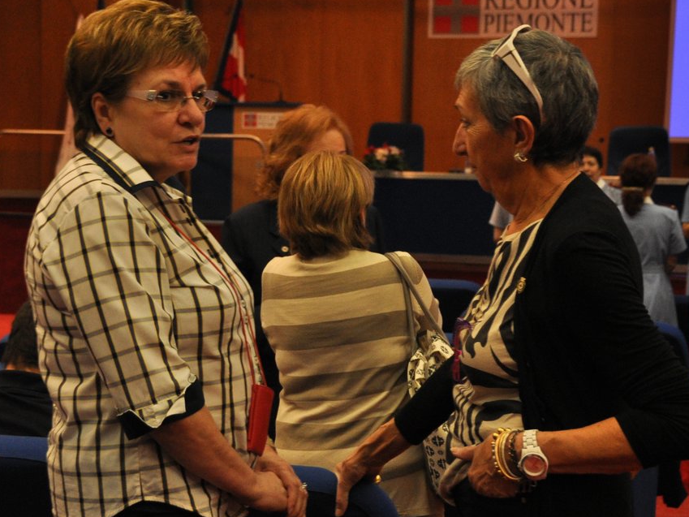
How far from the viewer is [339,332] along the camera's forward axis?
100 inches

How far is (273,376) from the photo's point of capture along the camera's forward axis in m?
3.20

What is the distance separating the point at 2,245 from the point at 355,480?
316 inches

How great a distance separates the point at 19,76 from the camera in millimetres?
10997

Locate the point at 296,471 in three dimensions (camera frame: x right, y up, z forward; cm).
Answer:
(-8, -37, 195)

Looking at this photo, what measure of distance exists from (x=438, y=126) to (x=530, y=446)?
9.54 meters

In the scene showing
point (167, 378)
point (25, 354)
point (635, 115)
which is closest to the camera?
point (167, 378)

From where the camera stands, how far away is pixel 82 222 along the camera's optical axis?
4.91 ft

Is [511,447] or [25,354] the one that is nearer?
[511,447]

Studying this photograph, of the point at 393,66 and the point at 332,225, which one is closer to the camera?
the point at 332,225

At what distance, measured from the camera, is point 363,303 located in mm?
2549

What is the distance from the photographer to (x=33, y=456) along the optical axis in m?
1.94

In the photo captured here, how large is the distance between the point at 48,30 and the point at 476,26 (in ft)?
13.6

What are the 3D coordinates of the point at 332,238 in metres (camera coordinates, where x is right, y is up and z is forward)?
(-0.03, 0.05, 2.58)

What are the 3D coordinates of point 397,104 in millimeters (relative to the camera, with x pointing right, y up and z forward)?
(504, 1492, 11107)

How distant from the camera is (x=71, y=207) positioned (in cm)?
152

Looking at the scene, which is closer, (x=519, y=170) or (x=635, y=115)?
(x=519, y=170)

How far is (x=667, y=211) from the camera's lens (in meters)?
6.04

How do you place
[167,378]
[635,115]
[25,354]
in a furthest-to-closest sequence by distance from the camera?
[635,115], [25,354], [167,378]

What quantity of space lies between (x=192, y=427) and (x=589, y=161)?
5.39 metres

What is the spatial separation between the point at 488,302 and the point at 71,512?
0.71 meters

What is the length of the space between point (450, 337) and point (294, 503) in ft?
7.51

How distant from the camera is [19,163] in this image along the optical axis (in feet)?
35.0
